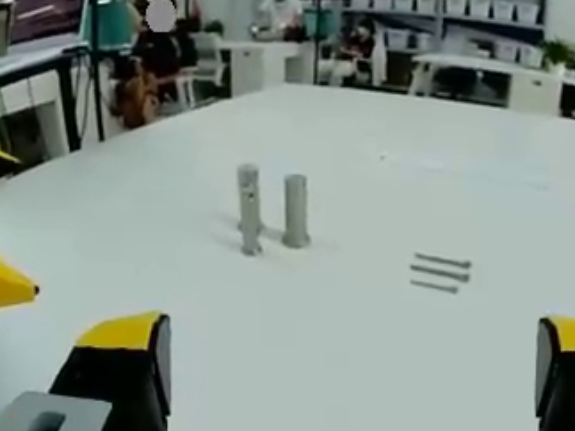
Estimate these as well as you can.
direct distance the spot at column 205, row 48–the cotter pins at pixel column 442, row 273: 156.1 inches.
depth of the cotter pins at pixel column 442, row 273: 11.9 inches.
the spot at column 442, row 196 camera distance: 17.0 inches.
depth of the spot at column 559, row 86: 86.5 inches.
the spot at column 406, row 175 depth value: 19.4 inches.
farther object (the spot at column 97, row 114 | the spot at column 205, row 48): The spot at column 205, row 48.
